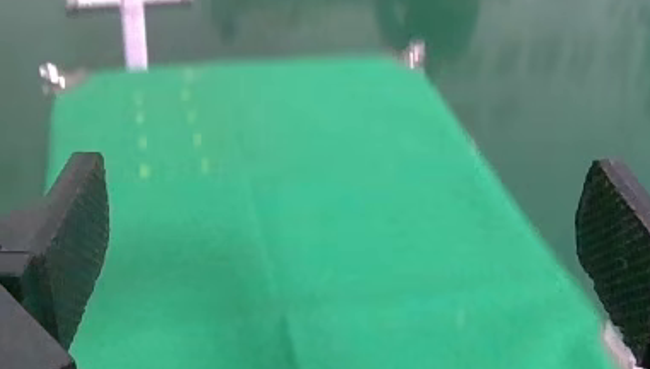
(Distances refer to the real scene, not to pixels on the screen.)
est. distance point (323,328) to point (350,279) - 8 centimetres.
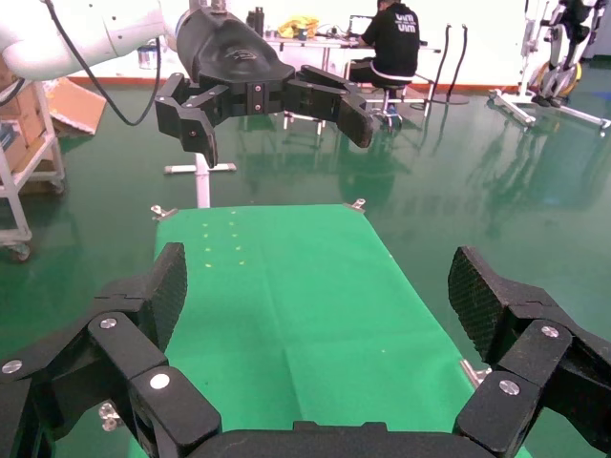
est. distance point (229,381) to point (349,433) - 76 centimetres.
